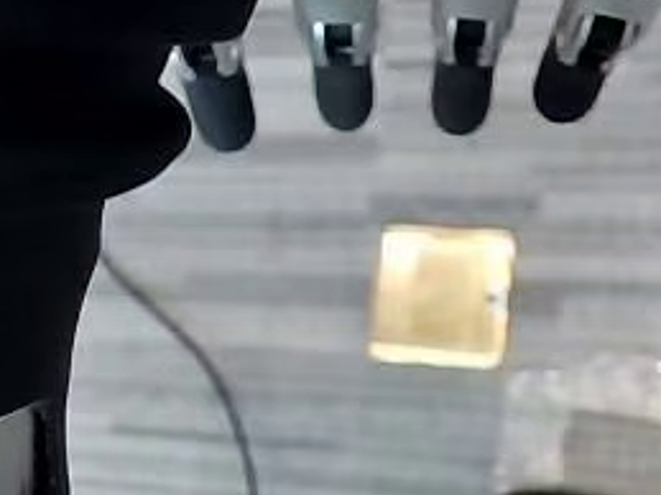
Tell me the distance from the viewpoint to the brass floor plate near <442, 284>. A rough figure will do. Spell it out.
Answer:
six hundred eighteen millimetres
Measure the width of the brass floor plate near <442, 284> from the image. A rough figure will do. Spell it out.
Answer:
one hundred ten millimetres
